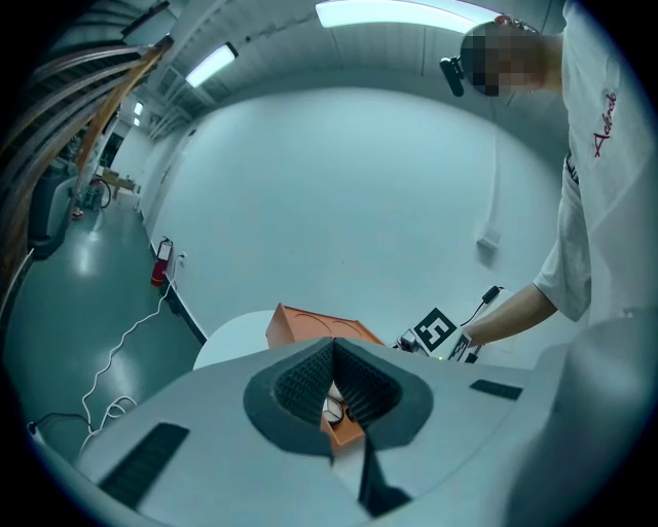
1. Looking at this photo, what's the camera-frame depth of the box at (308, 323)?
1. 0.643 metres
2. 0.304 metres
2.
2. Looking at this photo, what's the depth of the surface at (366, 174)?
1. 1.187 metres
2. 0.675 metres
2.
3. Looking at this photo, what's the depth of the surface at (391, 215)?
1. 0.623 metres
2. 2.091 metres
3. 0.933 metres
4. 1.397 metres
1.
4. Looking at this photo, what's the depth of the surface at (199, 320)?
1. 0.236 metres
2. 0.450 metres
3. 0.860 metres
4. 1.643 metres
3.
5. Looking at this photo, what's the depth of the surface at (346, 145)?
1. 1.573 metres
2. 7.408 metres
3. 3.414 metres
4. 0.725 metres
4.
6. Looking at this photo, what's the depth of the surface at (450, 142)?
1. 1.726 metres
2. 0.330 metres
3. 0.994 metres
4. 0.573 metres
4.
